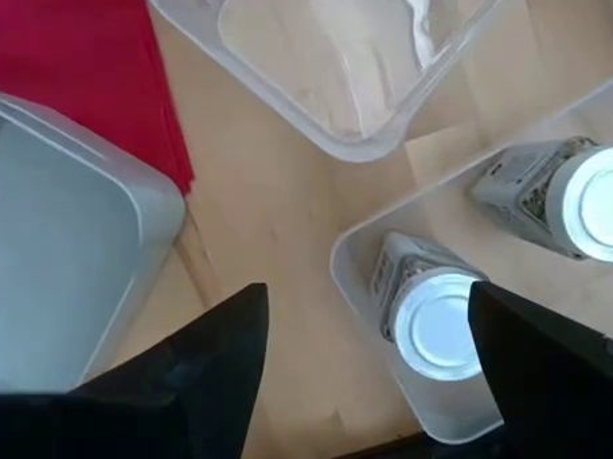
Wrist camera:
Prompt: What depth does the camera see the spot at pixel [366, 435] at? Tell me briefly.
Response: The spot at pixel [366, 435] has a depth from the camera of 29.1 cm.

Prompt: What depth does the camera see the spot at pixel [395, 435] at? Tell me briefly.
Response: The spot at pixel [395, 435] has a depth from the camera of 29.0 cm.

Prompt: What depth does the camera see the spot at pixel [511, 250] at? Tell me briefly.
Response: The spot at pixel [511, 250] has a depth from the camera of 26.8 cm.

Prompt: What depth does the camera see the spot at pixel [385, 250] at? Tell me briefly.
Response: The spot at pixel [385, 250] has a depth from the camera of 24.1 cm.

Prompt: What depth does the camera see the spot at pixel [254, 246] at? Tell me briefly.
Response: The spot at pixel [254, 246] has a depth from the camera of 28.0 cm.

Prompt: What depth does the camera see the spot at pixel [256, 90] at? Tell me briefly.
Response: The spot at pixel [256, 90] has a depth from the camera of 26.8 cm.

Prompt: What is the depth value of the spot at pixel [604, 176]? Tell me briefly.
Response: The camera is separated from the spot at pixel [604, 176] by 15.5 cm.

